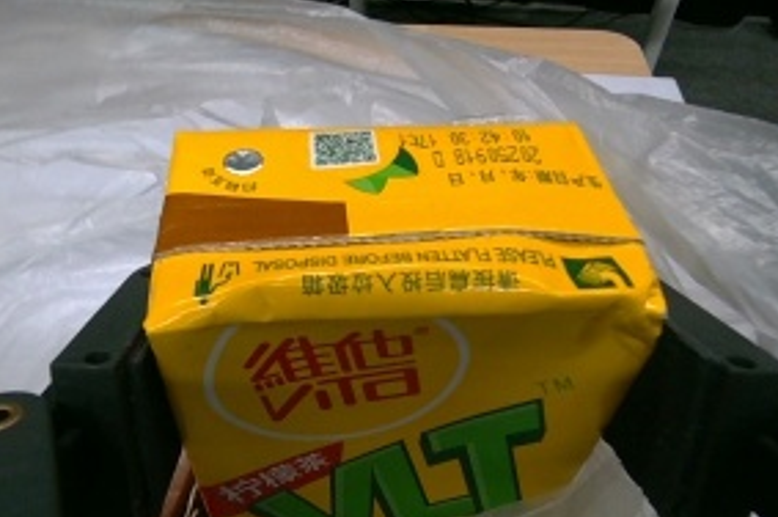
Input: Jaw opening for the yellow carton seen at (405, 320)? In meters, please. Leave out the unit.
Output: 0.058
Input: How far does the yellow carton seen at (405, 320) lie from the point of view of this shot? In meters, please. Leave out the unit.
Output: 0.064
